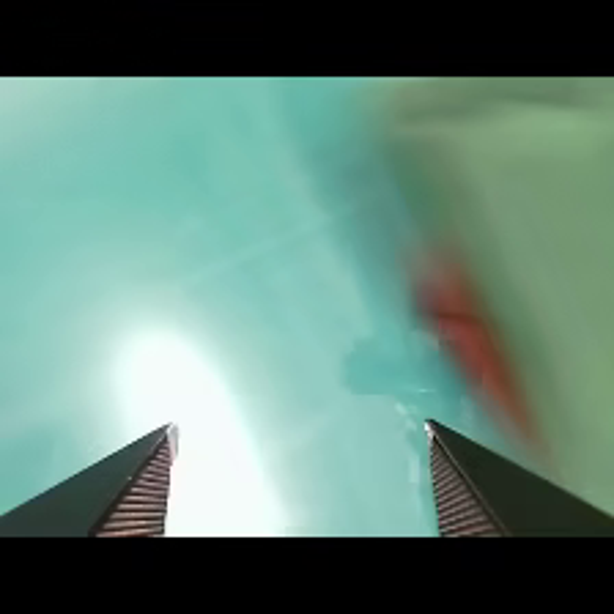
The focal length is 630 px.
How far back from the lens is pixel <272, 228> in centimetres? Tell me briefly. Answer: It's roughly 38.1 cm from the lens.
Along the viewing direction, how far away is pixel <50, 220> in centimetres? Tell me briefly. Answer: Approximately 40.1 cm.
Please report the distance between the lens and pixel <354, 198>. Use centimetres. Tell me briefly. Answer: About 36.9 cm.
Estimate the distance between the camera and pixel <86, 234>. Use centimetres. Tell me briefly. Answer: The camera is 39.9 cm from pixel <86, 234>.
Quick one: depth of pixel <253, 261> in centimetres? Tell me briefly. Answer: 38.3 cm, roughly.
